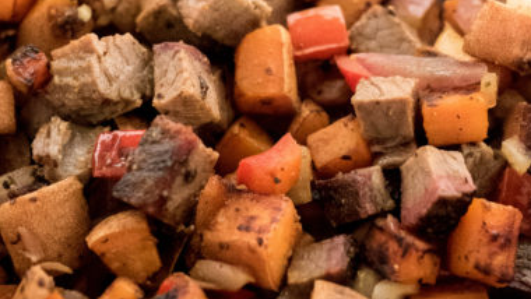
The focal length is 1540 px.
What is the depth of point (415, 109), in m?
0.390
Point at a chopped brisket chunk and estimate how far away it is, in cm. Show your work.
Position in the image: (168, 172)
Edge pixels: (153, 215), (183, 125)
Span in pixels = √((183 - 153)² + (215 - 125)²) = 95 px
Real span ≈ 2.3 cm
Depth = focal length × real span / span in pixels = 1540 × 2.3 / 95 = 37.3 cm
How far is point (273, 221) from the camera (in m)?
0.367
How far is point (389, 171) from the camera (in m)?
0.388
